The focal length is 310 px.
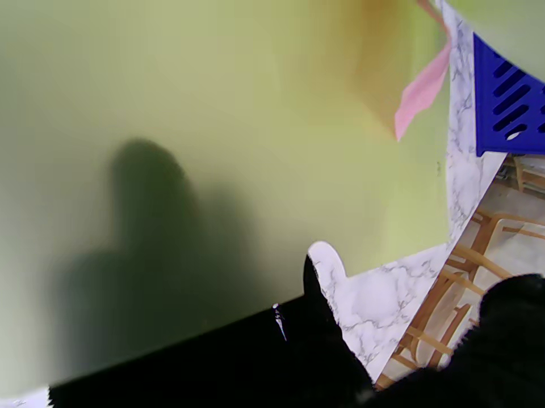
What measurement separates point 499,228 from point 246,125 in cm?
62.3

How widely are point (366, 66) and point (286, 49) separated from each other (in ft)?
0.266

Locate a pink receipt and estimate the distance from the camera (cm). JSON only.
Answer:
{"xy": [421, 91], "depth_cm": 30.0}

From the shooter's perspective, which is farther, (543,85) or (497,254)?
(497,254)

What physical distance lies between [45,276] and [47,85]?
7.6 centimetres

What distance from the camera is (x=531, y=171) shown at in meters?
0.656

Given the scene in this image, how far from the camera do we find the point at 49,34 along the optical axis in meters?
0.111

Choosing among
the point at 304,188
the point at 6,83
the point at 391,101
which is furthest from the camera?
the point at 391,101

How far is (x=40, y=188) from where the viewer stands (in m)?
0.117

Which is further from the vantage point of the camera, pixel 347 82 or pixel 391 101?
pixel 391 101

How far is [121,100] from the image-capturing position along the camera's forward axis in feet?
0.429

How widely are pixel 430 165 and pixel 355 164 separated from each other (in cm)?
14.8

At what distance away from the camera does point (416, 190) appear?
0.335 m

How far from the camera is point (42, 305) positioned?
125mm

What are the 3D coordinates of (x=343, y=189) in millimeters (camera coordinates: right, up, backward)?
(55, 11, -245)

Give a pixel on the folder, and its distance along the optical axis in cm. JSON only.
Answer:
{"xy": [192, 141], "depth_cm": 15.4}

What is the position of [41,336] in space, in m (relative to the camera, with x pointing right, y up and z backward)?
(-0.098, -0.056, -0.126)

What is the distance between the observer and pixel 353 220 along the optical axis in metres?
0.264

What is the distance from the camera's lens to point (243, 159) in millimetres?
176
